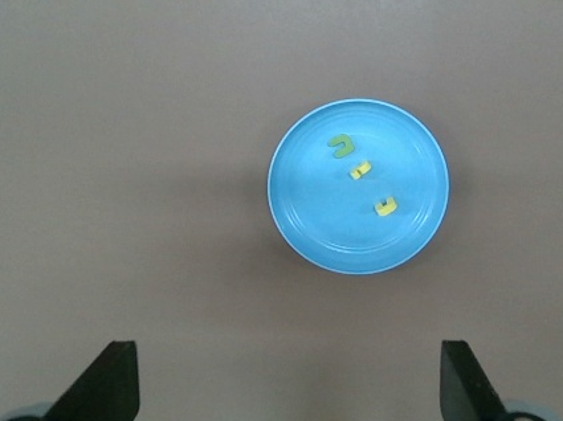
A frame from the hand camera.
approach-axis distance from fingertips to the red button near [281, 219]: No red button in view
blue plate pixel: [321, 211]
